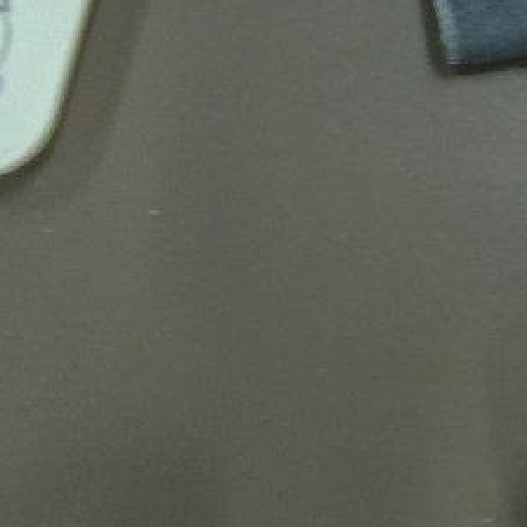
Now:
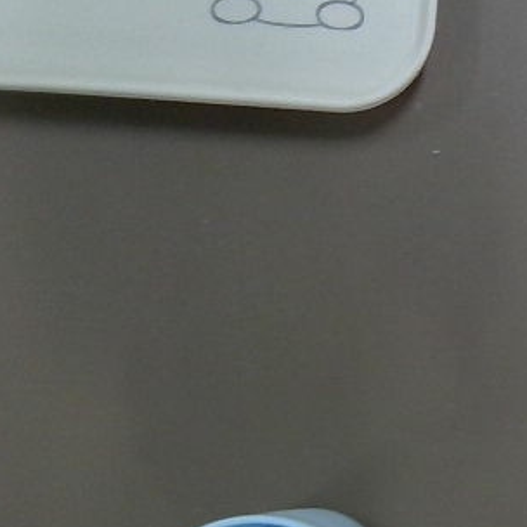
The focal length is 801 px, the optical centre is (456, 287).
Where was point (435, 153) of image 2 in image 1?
[46, 233]
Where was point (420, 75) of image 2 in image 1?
[42, 154]
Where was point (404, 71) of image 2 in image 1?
[20, 150]
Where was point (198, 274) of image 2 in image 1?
out of view
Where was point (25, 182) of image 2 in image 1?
out of view
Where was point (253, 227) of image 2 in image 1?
out of view
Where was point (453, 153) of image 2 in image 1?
[63, 236]
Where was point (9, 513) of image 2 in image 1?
out of view
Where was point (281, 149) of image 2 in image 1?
out of view
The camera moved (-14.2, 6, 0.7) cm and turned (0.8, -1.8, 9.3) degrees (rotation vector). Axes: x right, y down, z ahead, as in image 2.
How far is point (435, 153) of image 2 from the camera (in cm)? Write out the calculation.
Match in image 1: (46, 233)
Lens distortion: small
With the camera's turn undone = (46, 233) rotated by (-0.8, 1.8, -9.3) degrees = (75, 309)
Shift in x = 75 - 435 = -360 px
Pixels from centre = 75 - 456 = -381 px
Depth = (focal length * move right - pixels from centre * move ahead) / shift = (801 * (-14.2) - (-381) * 0.7) / (-360) = (-11374.2 - (-266.7)) / (-360) = -11107.5 / (-360) = 30.9 cm
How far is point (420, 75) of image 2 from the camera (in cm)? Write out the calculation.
Match in image 1: (42, 154)
Lens distortion: small
With the camera's turn undone = (42, 154) rotated by (-0.8, 1.8, -9.3) degrees = (59, 233)
Shift in x = 59 - 420 = -361 px
Pixels from centre = 59 - 456 = -397 px
Depth = (focal length * move right - pixels from centre * move ahead) / shift = (801 * (-14.2) - (-397) * 0.7) / (-361) = (-11374.2 - (-277.9)) / (-361) = -11096.3 / (-361) = 30.7 cm
